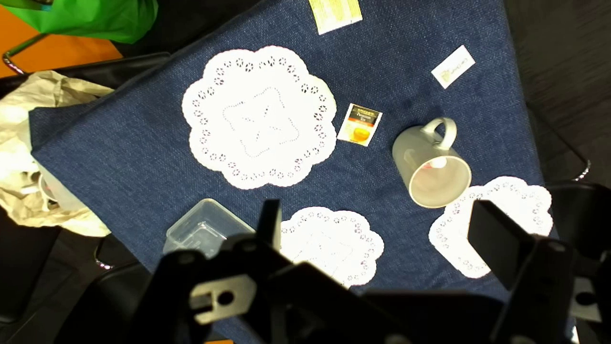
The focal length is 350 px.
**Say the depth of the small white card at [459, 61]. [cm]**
53.7 cm

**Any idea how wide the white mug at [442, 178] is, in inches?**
3.4 in

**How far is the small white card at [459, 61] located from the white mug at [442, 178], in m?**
0.183 m

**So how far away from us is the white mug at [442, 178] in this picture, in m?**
0.564 m

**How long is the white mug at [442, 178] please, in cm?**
13.2 cm

